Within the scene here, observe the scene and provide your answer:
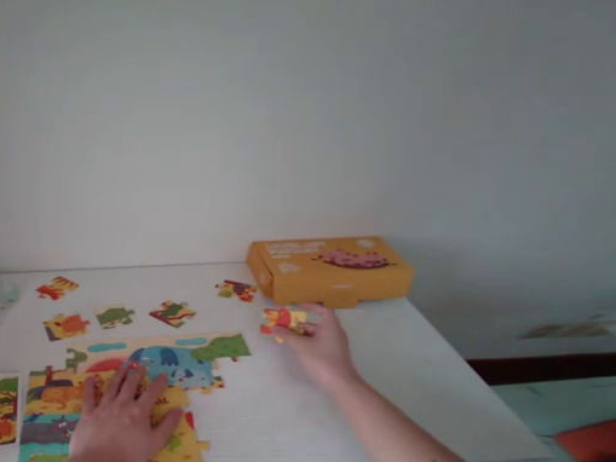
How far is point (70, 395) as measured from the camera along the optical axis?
36.7 cm

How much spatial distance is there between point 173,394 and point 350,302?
1.178ft

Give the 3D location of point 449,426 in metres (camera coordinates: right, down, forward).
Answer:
(0.177, 0.326, 0.534)

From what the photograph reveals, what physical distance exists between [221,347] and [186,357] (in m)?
0.056

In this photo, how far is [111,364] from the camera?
43.1 centimetres

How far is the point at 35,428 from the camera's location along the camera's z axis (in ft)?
1.027

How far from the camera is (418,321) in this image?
68.0cm

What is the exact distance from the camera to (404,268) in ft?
2.401

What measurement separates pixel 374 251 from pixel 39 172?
772mm

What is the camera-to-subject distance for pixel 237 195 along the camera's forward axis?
0.888 meters

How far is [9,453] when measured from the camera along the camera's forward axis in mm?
275

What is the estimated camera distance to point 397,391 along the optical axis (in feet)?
1.831

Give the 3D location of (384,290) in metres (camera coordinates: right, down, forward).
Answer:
(0.118, 0.130, 0.711)

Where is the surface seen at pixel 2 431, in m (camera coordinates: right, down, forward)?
(-0.324, 0.298, 0.293)

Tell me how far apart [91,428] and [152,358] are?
158mm

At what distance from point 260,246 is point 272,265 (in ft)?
0.223

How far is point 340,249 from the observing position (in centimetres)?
72.8
